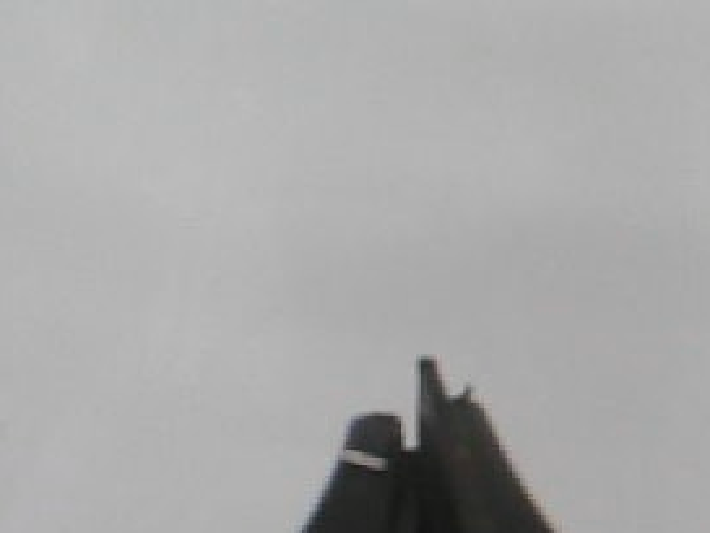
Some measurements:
From where this photo was taken, how far away is pixel (297, 118), in m?
0.419m.
Would pixel (508, 170) be more than 0.6m from the camera in this shot?
No.
Find the distance between pixel (508, 170) and pixel (297, 118). Give it in m.
0.071m.
Where along the depth axis is pixel (511, 165), counting from the camera, in m?
0.409m.
I'd like the distance from the camera to pixel (263, 118). Give it in m.
0.422m.
What distance is pixel (274, 453) from the camera at, in m?
0.454m.
